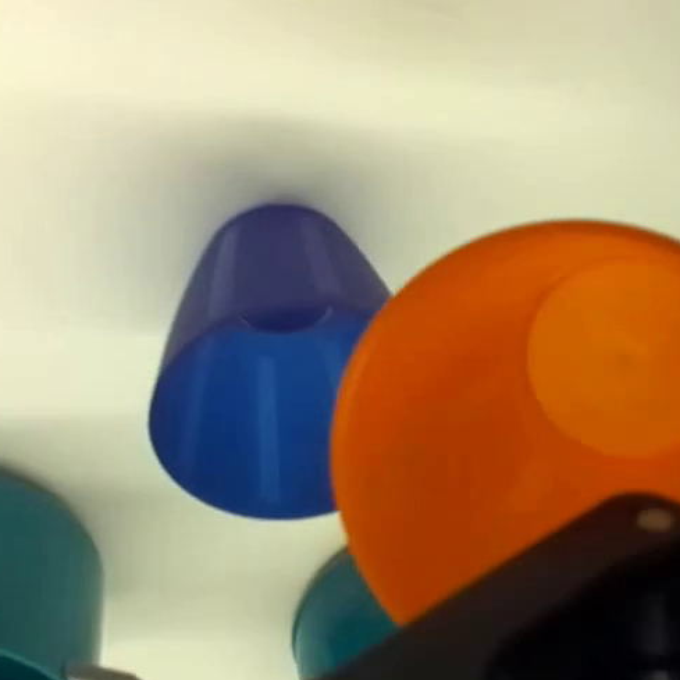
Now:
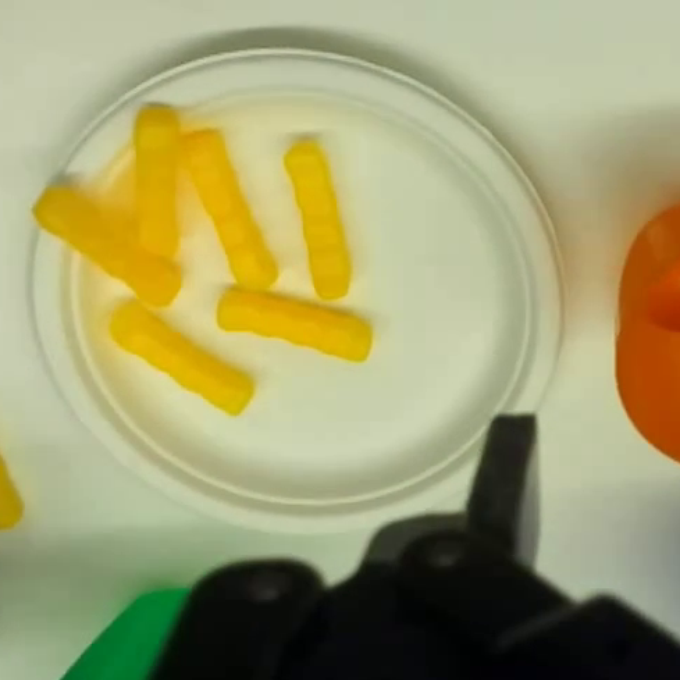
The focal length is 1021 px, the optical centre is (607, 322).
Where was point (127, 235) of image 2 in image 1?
out of view
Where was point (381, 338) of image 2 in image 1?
out of view
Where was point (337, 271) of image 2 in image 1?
out of view
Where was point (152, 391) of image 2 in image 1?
out of view
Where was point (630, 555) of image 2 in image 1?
[107, 215]
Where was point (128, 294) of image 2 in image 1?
out of view
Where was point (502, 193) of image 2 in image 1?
out of view
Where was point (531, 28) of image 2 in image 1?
out of view
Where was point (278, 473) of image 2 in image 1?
out of view
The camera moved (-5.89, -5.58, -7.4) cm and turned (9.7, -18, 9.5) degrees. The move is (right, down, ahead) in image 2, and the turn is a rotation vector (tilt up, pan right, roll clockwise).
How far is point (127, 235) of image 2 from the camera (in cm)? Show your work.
In image 1: out of view, so can't triangulate
Estimated depth ≈ 33.9 cm
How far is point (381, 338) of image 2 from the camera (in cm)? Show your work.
In image 1: out of view, so can't triangulate
Estimated depth ≈ 37.2 cm
